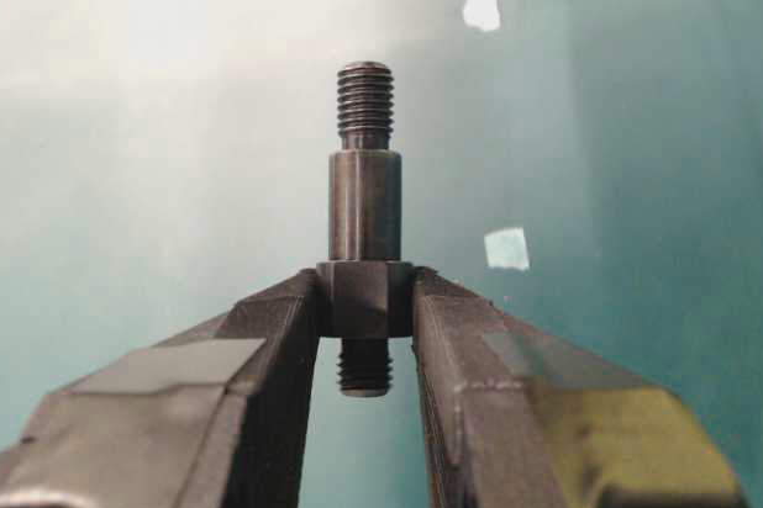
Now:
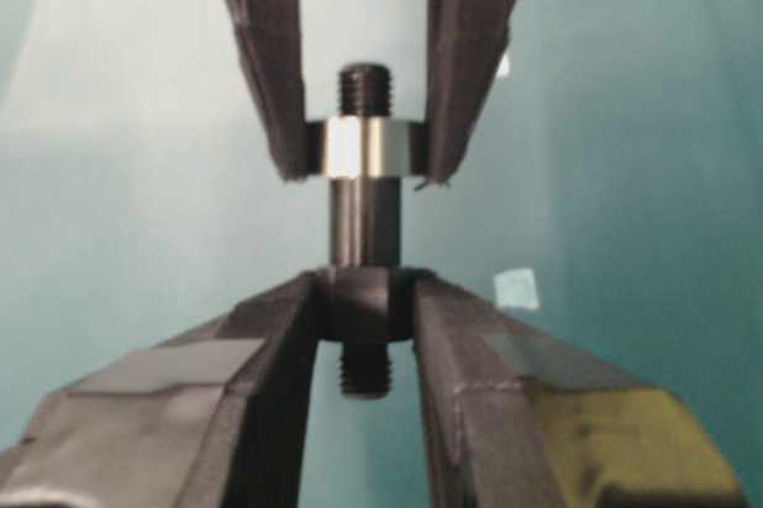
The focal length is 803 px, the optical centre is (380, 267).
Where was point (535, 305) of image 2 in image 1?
[525, 266]
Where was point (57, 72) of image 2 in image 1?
[38, 28]
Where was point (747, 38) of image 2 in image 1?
out of view
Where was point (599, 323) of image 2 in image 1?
[590, 284]
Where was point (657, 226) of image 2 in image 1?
[649, 186]
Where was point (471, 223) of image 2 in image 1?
[461, 183]
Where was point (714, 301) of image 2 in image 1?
[705, 261]
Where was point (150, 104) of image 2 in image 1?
[133, 61]
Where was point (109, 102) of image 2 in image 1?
[92, 60]
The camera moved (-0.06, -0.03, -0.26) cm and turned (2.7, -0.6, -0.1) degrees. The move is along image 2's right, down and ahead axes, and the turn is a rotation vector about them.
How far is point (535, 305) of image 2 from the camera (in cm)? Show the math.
In image 1: (525, 266)
Lens distortion: small
Corrected for the turn = (525, 266) rotated by (-2.7, 0.6, 0.1) degrees = (534, 304)
Disparity in x = 534 − 535 = -1 px, too small to triangulate
Depth by eye ≈ 23.1 cm
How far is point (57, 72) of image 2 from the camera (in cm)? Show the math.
In image 1: (38, 28)
Lens distortion: small
Corrected for the turn = (38, 28) rotated by (-2.7, 0.6, 0.1) degrees = (53, 69)
Disparity in x = 53 − 57 = -4 px, too small to triangulate
Depth by eye ≈ 29.9 cm
